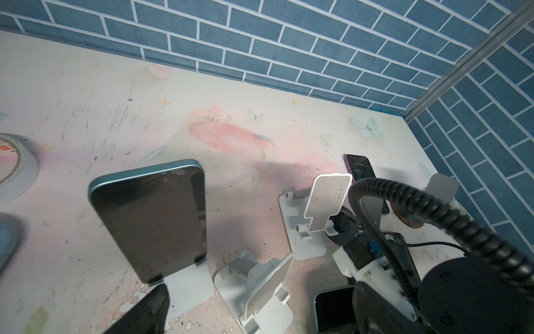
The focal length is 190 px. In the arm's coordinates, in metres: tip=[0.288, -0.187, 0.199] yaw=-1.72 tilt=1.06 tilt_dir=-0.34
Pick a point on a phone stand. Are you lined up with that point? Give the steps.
Phone stand: at (187, 289)
Where the gripper would land if it went straight down: (211, 303)
Error right in the image ≈ -0.032 m
Error up in the image ≈ 0.013 m
Image right, in the arm's axes = (cos(yaw), sin(yaw)) = (cos(-1.72), sin(-1.72)) = (-0.149, -0.989)
Image up, in the arm's axes = (-sin(yaw), cos(yaw)) = (0.989, -0.149)
Move = error right · image right + error up · image up = -0.032 · (-0.149, -0.989) + 0.013 · (0.989, -0.149) = (0.018, 0.030) m
New position = tip + move = (0.288, -0.187) + (0.018, 0.030) = (0.306, -0.157) m
Length of the move = √(0.018² + 0.030²) = 0.035 m
Lined up (within 0.02 m)? 0.035 ≥ 0.02, so no
